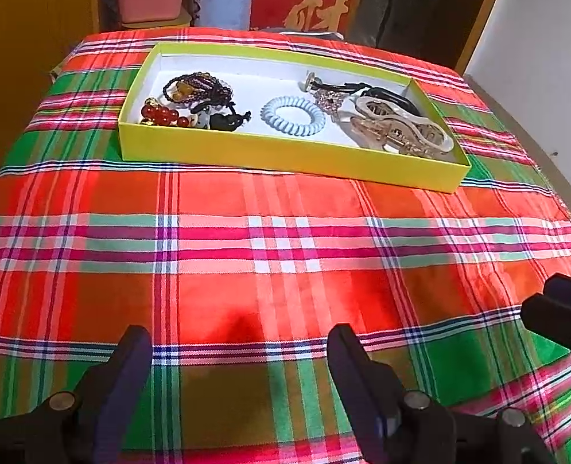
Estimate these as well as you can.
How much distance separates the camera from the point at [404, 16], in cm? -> 166.3 cm.
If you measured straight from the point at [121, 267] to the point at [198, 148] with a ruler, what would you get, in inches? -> 3.9 in.
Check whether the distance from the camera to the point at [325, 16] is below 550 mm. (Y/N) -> N.
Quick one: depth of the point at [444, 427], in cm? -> 6.6 cm.
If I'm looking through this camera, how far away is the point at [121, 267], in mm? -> 183 mm.
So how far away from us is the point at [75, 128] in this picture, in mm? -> 247 mm.
